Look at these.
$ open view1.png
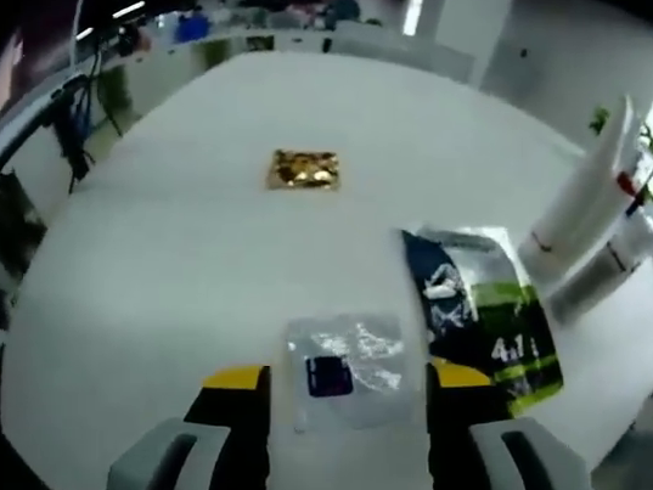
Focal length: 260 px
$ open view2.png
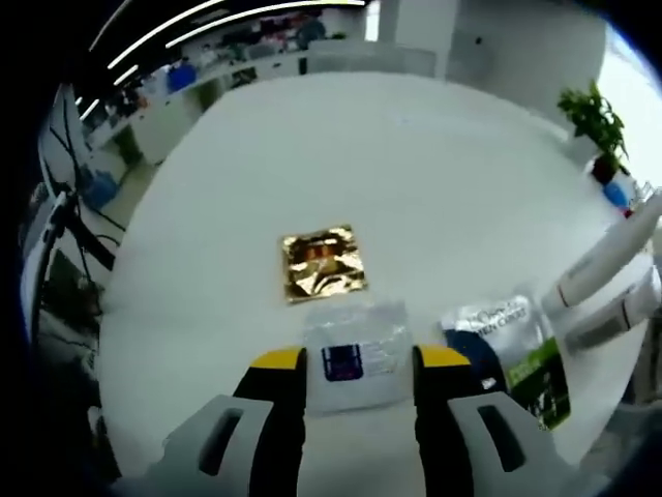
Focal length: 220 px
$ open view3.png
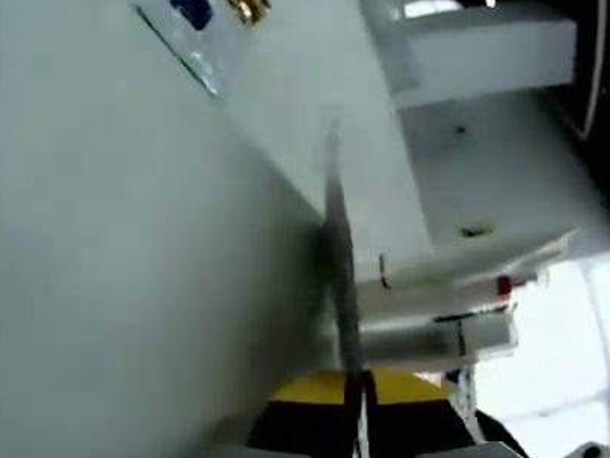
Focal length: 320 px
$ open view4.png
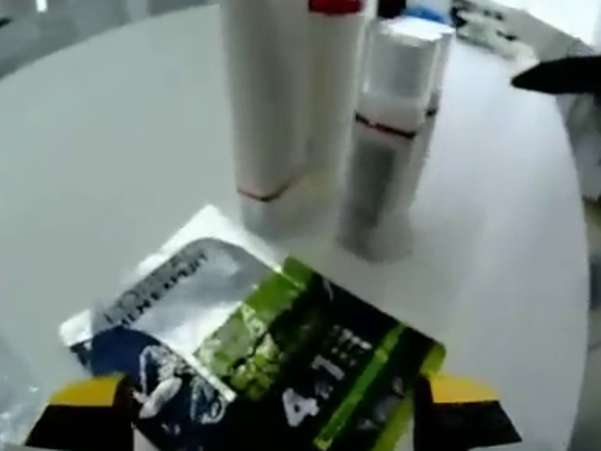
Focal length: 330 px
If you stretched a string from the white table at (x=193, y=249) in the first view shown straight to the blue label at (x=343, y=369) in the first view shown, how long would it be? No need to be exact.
Straight line: 13cm.
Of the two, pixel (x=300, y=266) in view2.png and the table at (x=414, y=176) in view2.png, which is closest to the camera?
The nearer one is pixel (x=300, y=266) in view2.png.
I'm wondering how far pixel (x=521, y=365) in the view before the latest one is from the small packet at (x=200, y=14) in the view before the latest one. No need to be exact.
242cm
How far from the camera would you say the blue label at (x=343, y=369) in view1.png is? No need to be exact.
It's roughly 12cm from the lens.
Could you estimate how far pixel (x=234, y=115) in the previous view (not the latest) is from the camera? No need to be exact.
It's 14cm away.
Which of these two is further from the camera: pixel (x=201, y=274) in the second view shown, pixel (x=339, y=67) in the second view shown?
Pixel (x=339, y=67) in the second view shown is farther.
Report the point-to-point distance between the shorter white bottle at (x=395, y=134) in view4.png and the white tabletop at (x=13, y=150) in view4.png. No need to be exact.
Looks like 39cm.
